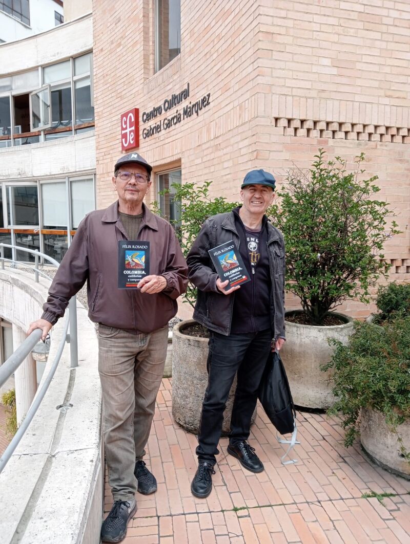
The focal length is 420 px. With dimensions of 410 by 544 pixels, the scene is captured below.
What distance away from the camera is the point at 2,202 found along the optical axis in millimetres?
14516

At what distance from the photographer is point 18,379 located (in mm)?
9578

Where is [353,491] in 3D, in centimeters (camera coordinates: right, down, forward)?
(103, 152, 290)

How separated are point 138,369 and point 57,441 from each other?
64 centimetres

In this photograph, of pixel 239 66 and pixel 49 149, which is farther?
pixel 49 149

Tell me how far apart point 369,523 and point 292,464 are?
711mm

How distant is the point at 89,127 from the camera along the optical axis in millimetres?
11977

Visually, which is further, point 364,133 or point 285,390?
point 364,133

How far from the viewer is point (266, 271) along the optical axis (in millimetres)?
3000

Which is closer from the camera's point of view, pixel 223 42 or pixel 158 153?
pixel 223 42

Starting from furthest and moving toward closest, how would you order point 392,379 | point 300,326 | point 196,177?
1. point 196,177
2. point 300,326
3. point 392,379

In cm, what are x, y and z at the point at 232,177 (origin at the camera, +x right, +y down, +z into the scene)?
(36, -121, 534)

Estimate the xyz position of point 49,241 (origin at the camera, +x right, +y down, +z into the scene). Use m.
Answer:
(-5.03, -0.99, 13.55)

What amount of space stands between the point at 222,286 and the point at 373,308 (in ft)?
10.7

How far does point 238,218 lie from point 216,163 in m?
2.96

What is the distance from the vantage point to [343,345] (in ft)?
12.6

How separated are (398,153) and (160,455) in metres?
4.45

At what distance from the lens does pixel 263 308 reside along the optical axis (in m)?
3.02

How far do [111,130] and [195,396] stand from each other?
7.76 m

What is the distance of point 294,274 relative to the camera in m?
3.97

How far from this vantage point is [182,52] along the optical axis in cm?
665

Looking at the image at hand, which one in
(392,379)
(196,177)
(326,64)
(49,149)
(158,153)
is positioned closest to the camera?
(392,379)

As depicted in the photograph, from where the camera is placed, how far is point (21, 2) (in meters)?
20.7
